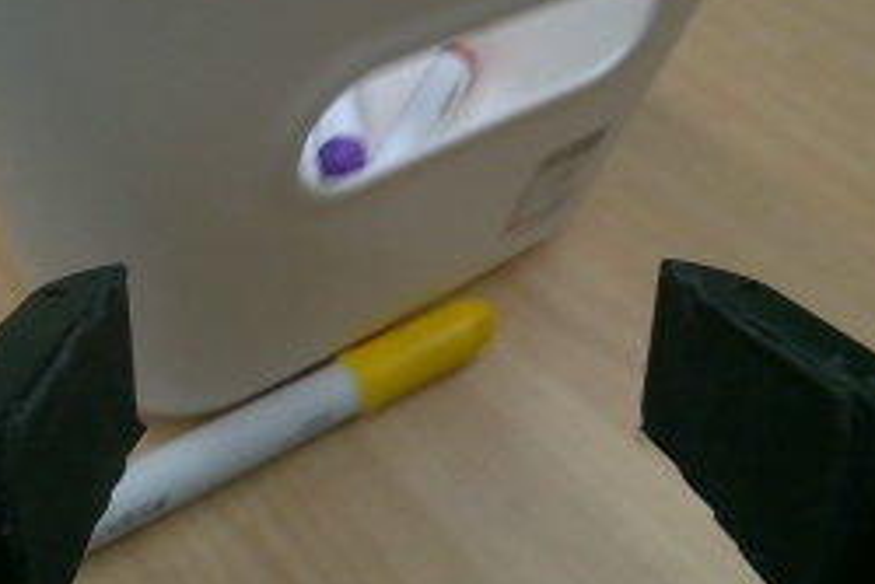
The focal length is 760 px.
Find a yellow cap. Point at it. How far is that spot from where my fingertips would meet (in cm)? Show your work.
Where the fingertips would meet: pixel (388, 299), depth ≈ 11.2 cm
Yellow cap: pixel (414, 351), depth ≈ 20.1 cm
Forward = object depth − fingertip depth = 20.1 − 11.2 = 8.9 cm
Right of the fingertips ≈ 1.4 cm
Down from the fingertips ≈ 1.9 cm
Total distance = √(forward² + right² + down²) = √(8.9² + 1.4² + 1.9²) = 9.2 cm
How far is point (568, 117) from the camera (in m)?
0.169
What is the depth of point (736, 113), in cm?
29.0
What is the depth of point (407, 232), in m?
0.167
